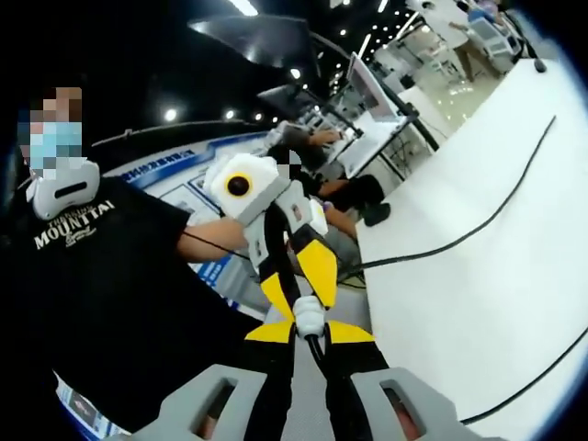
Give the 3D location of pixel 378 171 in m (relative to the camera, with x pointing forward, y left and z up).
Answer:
(1.721, -0.734, 0.553)

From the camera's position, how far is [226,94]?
2446 mm

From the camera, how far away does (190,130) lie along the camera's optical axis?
2.268 meters

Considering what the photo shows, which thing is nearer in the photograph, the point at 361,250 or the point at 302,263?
the point at 302,263

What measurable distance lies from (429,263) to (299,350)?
27.1cm

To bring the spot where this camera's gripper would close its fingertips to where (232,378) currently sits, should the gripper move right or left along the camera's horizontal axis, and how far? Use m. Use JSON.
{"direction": "left", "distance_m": 0.028}

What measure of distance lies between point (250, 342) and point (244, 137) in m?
3.926

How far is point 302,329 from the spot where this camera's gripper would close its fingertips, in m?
0.020

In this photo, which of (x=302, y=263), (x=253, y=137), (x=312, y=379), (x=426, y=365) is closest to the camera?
(x=302, y=263)

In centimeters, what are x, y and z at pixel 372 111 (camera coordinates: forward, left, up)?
(63.5, -27.6, 46.4)

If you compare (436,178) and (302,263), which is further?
(436,178)

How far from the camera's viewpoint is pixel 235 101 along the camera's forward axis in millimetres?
2776

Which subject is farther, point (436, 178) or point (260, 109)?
point (260, 109)

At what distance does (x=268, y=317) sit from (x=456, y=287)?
1.022 feet

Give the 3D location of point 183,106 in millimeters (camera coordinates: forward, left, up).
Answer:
(1899, 1647, 1687)

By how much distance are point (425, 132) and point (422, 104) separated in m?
1.526

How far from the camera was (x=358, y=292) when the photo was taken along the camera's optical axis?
40.5 centimetres

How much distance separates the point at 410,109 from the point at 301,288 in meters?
0.629

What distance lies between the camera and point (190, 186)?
1.800 m

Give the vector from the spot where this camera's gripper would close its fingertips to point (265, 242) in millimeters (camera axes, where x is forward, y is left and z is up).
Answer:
(56, 39, 49)

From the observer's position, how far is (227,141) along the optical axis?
290.1cm

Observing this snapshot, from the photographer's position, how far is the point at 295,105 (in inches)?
49.95

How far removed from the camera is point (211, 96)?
2228mm

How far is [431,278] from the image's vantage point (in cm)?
26.7

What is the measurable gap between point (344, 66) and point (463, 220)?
6012mm

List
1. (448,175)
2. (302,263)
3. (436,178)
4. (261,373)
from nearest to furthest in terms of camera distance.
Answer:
(261,373), (302,263), (448,175), (436,178)

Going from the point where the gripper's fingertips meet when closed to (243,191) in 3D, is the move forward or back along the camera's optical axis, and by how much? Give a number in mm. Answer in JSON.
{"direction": "forward", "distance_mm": 57}
